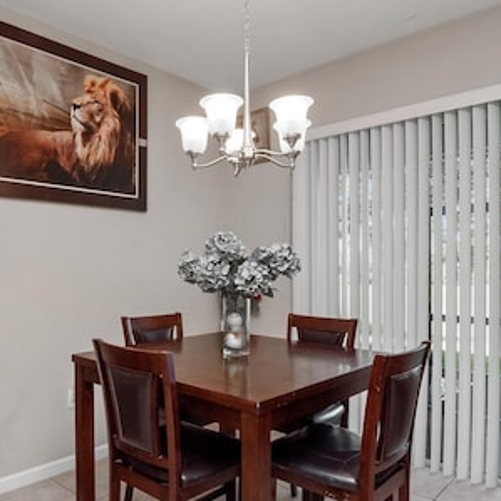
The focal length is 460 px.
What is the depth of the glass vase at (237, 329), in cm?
207.2
